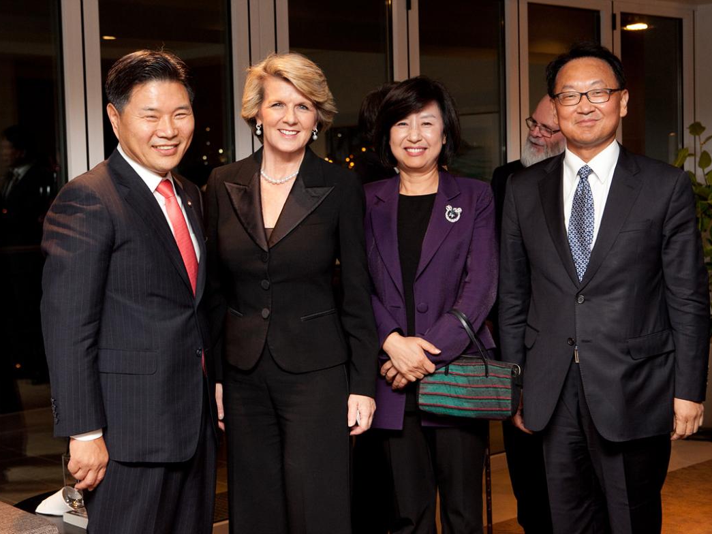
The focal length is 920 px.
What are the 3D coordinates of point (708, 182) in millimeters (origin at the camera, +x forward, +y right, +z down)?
(6196, 2376, -566)

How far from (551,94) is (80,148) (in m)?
2.23

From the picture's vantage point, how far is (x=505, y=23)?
5.74 m

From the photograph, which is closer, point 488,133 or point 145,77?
point 145,77

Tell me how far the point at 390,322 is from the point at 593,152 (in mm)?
812

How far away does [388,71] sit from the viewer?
17.2 ft

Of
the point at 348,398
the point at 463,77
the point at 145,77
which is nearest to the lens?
the point at 145,77

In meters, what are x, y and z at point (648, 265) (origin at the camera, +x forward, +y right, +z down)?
(2.68, 0.85, 0.00)

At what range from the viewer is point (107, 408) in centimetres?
229

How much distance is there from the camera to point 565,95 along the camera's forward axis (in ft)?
9.09

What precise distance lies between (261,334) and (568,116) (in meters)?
1.12

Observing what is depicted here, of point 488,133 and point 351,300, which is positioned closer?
point 351,300

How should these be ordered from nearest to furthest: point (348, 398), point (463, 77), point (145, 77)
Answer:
point (145, 77)
point (348, 398)
point (463, 77)

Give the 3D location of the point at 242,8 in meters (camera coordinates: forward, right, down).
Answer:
(4.60, -0.57, -1.30)

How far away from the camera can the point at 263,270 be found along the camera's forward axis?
8.84ft

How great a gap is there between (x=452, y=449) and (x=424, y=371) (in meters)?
0.28

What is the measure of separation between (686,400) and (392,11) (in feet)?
10.6

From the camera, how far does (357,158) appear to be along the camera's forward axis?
183 inches

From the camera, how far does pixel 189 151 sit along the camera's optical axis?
4.55 meters

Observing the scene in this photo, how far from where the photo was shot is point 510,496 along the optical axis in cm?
479

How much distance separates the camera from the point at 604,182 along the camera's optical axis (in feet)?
9.09

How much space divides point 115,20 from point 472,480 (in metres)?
2.68

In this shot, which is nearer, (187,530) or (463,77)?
(187,530)
